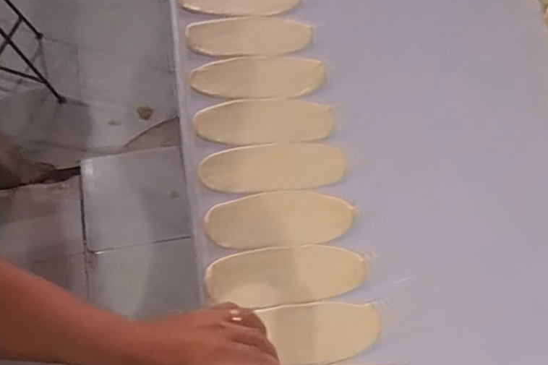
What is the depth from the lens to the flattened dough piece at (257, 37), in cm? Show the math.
Opposite edges: (185, 39), (312, 35)
Physical size across the line of sight ≈ 19.3 cm
Size in pixels = √((312 - 185)² + (39 - 35)²) = 127 px
Focal length ≈ 490 px
Depth = focal length × physical size / size in pixels = 490 × 19.3 / 127 = 74.5 cm
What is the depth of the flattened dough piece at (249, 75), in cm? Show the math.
Opposite edges: (189, 80), (326, 76)
Physical size across the line of sight ≈ 20.0 cm
Size in pixels = √((326 - 189)² + (80 - 76)²) = 137 px
Depth = focal length × physical size / size in pixels = 490 × 20.0 / 137 = 71.5 cm
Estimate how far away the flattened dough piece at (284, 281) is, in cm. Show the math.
Opposite edges: (204, 287), (365, 264)
Physical size across the line of sight ≈ 20.3 cm
Size in pixels = √((365 - 204)² + (287 - 264)²) = 163 px
Depth = focal length × physical size / size in pixels = 490 × 20.3 / 163 = 61.0 cm
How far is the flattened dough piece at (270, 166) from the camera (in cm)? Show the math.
Opposite edges: (198, 174), (345, 161)
Physical size across the line of sight ≈ 20.0 cm
Size in pixels = √((345 - 198)² + (174 - 161)²) = 148 px
Depth = focal length × physical size / size in pixels = 490 × 20.0 / 148 = 66.2 cm
